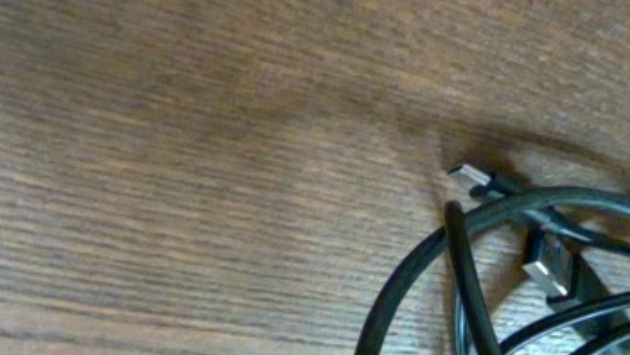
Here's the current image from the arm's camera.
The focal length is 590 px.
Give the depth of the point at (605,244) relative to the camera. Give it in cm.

13.7

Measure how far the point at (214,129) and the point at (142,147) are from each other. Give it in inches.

0.6

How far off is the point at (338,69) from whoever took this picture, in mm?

120

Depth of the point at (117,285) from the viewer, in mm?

126

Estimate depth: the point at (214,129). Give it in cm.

12.0

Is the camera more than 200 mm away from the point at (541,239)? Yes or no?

no

